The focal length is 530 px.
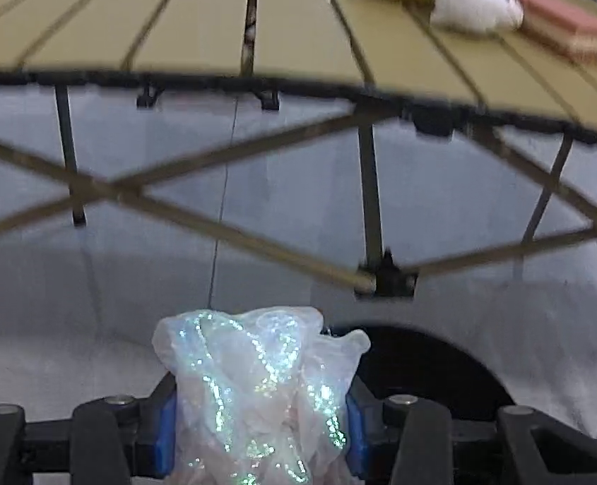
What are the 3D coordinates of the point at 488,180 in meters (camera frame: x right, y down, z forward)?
(0.443, -0.144, 1.168)

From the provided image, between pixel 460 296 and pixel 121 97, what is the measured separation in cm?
95.0

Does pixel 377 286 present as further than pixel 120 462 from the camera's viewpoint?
Yes

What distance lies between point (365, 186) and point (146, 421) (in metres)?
0.38

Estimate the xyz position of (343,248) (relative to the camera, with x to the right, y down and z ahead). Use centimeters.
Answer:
(7.9, 1.1, 92.0)

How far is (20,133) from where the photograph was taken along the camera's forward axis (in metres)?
1.09

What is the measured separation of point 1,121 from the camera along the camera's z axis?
112.9cm

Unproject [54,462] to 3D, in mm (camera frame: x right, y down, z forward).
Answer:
(-46, 42, 87)

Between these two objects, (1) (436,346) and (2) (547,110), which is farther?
(1) (436,346)

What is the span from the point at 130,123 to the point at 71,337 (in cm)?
62.9

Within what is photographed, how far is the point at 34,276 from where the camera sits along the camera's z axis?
2.549 feet

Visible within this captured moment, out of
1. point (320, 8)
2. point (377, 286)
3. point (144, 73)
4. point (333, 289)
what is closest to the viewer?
point (144, 73)

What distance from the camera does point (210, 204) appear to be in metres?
0.97

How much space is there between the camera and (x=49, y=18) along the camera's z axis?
0.29 metres

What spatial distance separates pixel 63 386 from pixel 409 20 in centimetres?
60.1

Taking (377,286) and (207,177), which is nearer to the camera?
(377,286)

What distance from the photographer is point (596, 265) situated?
0.98m

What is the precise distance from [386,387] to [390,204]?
622 millimetres

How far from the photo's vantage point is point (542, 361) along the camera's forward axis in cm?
77.2

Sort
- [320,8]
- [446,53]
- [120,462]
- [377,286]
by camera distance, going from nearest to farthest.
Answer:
[120,462] < [446,53] < [320,8] < [377,286]

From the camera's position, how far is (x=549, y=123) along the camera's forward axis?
254mm

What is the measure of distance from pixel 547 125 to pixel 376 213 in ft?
0.69

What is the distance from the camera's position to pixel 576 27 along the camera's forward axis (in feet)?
1.09
